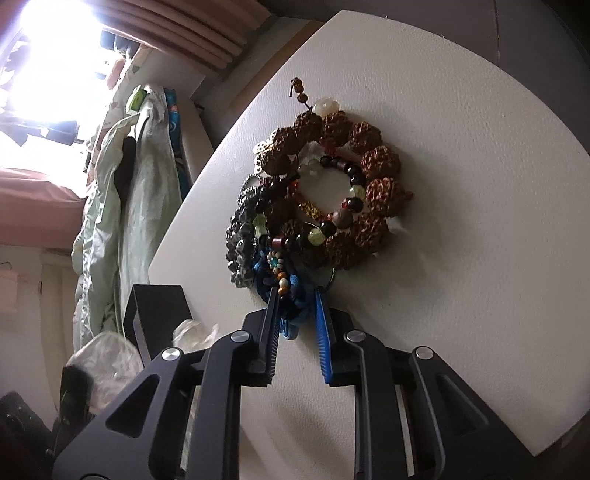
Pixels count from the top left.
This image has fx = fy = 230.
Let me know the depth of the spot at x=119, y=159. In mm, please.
522 millimeters
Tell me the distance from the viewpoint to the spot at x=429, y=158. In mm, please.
99 millimeters
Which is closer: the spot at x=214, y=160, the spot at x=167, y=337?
The spot at x=167, y=337
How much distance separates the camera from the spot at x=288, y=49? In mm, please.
855 millimeters
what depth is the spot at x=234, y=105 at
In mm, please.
1038 millimeters
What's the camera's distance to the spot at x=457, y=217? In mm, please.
89 millimeters
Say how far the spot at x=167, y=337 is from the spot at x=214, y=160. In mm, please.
188 millimeters
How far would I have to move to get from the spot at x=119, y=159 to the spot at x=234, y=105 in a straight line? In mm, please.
727 millimeters
